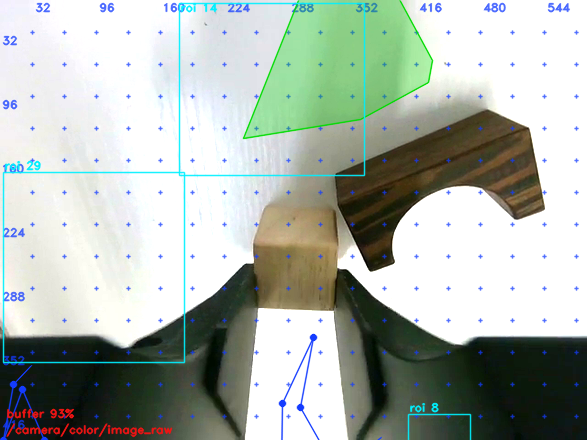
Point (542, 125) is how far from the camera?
12.8 cm
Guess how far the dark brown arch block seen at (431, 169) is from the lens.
11.1 cm
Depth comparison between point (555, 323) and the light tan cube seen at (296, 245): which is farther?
point (555, 323)
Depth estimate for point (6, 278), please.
17.2 cm
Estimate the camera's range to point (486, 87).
12.3 cm
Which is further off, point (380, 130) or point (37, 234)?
point (37, 234)
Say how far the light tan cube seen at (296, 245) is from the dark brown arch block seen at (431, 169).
5.0 cm
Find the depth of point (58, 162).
14.3 cm
